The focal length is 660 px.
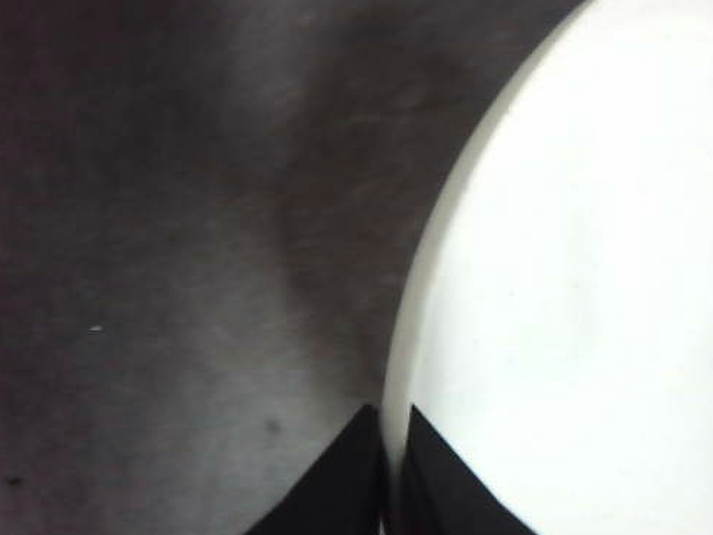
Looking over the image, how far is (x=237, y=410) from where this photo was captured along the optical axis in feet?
0.70

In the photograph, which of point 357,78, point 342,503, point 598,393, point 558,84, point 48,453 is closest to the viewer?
point 342,503

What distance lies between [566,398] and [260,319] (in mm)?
107

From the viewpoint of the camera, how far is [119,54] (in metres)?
0.21

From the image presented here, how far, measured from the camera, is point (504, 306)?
13.5 centimetres

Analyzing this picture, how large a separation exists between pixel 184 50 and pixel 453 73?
0.09 metres

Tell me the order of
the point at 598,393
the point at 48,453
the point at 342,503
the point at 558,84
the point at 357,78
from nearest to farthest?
the point at 342,503 → the point at 558,84 → the point at 598,393 → the point at 48,453 → the point at 357,78

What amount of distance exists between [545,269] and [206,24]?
0.14 metres

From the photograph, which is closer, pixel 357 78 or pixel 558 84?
pixel 558 84

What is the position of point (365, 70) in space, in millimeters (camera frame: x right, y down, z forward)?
(3, -68, 231)

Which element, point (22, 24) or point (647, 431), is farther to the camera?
point (22, 24)

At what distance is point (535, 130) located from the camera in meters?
0.13

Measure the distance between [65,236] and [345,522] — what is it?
0.15 meters

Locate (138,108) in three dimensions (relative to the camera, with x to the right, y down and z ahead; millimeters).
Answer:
(-67, -49, 210)

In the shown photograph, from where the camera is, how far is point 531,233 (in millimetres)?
135

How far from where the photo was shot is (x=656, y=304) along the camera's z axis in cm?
15.3

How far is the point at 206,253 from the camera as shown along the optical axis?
0.21 metres

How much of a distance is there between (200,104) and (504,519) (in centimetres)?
17.2

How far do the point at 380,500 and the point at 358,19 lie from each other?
6.91 inches

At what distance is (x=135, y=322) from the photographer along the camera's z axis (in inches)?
8.14

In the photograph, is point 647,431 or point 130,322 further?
point 130,322

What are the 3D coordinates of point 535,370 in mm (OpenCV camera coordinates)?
(38, 22, 140)

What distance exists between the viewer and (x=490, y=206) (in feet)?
0.42
